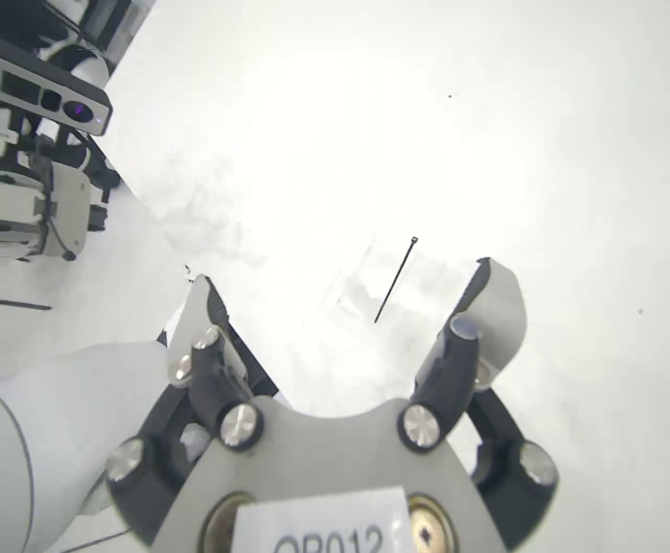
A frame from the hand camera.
How much is the distance from the point at x=612, y=481 to the point at x=597, y=432 in centimeters?
3.5
Which is at a greater distance from the camera, the point at x=597, y=432 or the point at x=420, y=74?
point at x=420, y=74
Which lies at a shorter distance from the camera: the point at x=71, y=124 or the point at x=612, y=481?
point at x=612, y=481
how far is the point at x=323, y=242 from the point at x=420, y=74 in real life
Use centimeters.
20.9
Give the depth of the point at x=323, y=242 relative to the camera. Use centimeters.
27.9
